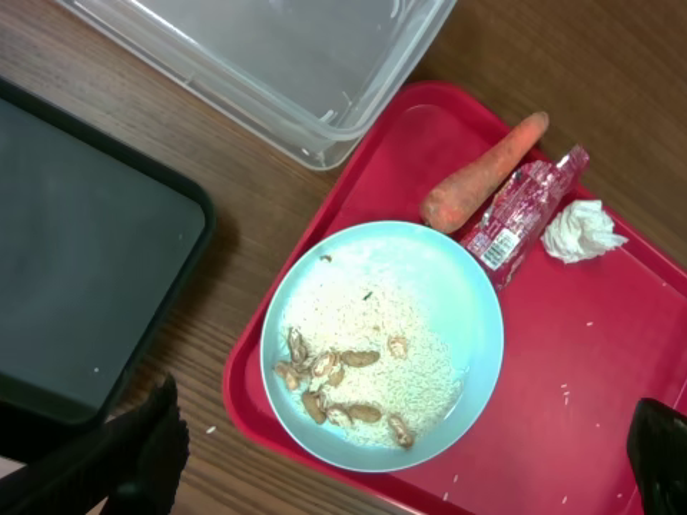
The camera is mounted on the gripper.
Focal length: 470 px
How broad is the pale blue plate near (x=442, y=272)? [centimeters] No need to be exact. 18 centimeters.
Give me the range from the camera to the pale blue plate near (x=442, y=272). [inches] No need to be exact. 14 inches.
